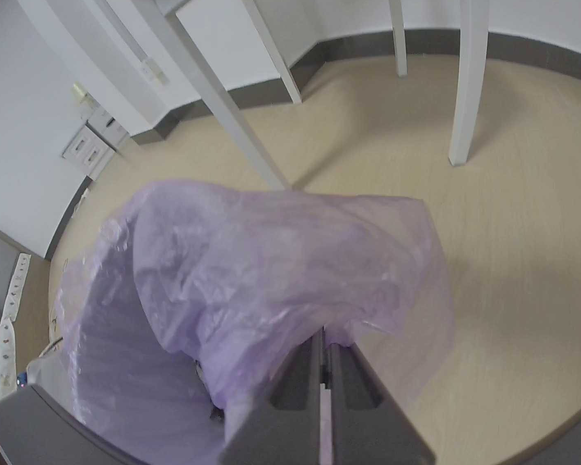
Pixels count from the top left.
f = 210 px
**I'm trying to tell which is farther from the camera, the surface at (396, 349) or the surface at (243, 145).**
It would be the surface at (243, 145).

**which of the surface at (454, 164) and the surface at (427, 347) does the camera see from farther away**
The surface at (454, 164), by depth.

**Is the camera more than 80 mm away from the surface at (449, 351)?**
yes

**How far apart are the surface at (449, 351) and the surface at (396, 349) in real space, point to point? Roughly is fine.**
About 70 mm apart.

